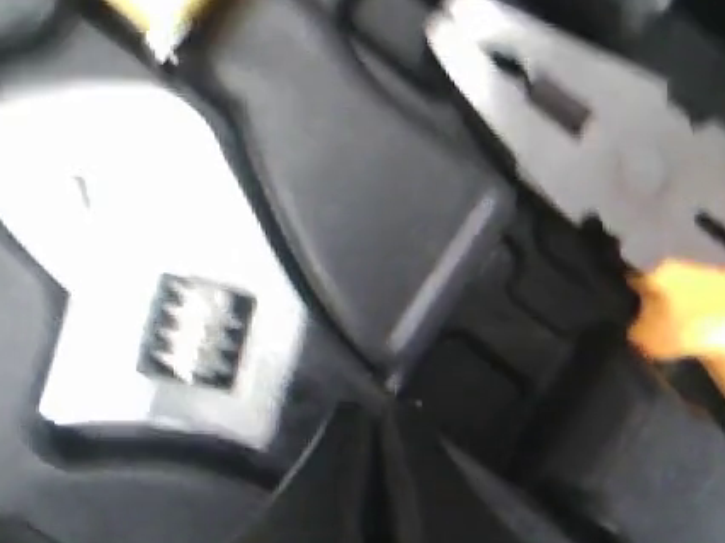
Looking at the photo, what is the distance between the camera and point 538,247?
0.489 feet

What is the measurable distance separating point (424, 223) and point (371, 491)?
4.5 centimetres

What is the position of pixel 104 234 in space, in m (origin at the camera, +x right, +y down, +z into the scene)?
(-0.038, -0.006, 0.124)

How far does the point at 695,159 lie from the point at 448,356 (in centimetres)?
5.2

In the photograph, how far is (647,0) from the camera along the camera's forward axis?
0.12 meters

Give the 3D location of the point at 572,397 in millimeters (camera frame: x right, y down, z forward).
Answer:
(35, 21, 142)

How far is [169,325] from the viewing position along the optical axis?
0.13 m

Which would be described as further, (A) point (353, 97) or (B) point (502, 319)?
(B) point (502, 319)

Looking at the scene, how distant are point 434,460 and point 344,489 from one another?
0.50 inches

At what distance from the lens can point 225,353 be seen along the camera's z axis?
0.13 metres

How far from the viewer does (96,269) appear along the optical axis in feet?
0.41

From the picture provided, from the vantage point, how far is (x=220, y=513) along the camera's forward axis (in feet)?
0.43

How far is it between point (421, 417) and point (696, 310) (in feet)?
0.18

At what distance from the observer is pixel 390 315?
12.8 cm

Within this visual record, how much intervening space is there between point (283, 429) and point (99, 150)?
0.167 ft

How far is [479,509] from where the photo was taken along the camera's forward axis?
3.44 inches

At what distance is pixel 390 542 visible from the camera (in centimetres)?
9.1

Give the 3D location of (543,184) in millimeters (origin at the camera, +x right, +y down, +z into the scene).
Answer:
(29, -14, 136)

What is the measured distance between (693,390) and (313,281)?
0.216ft

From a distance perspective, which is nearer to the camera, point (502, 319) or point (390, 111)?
point (390, 111)

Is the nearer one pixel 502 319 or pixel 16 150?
pixel 16 150
